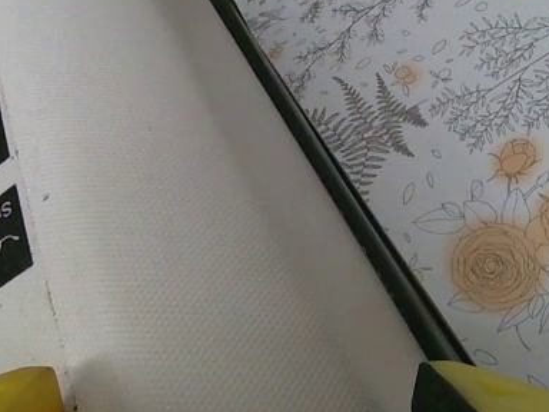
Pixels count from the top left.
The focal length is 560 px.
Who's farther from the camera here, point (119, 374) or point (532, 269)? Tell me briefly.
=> It would be point (532, 269).
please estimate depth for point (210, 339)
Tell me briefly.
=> That's 3.9 inches.
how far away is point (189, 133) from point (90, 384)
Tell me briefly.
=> I'd say 2.2 inches.
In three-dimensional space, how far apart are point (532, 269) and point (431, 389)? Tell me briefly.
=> Roughly 8.1 inches in a straight line.
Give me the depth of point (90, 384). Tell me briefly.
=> Maybe 3.8 inches.
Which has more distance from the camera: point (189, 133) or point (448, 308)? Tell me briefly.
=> Point (448, 308) is further.
